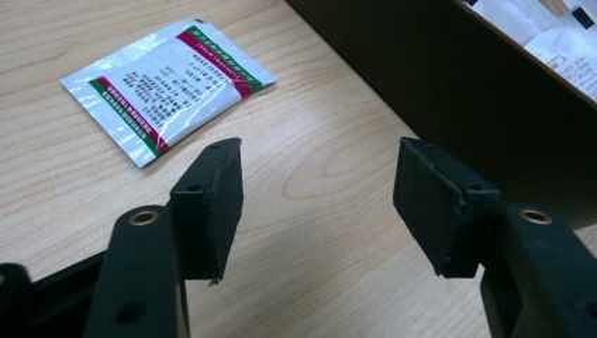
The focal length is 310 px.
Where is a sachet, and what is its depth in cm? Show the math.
Location: (168, 85)
Edges: (100, 124), (231, 41)
Apparent size = √((231 − 100)² + (124 − 41)²) = 155 px
True size ≈ 8.1 cm
Distance from the camera = focal length × true size ÷ apparent size = 310 × 8.1 ÷ 155 = 16.2 cm
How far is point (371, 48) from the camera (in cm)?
15.7
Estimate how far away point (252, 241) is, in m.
0.12
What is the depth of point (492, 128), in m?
0.12
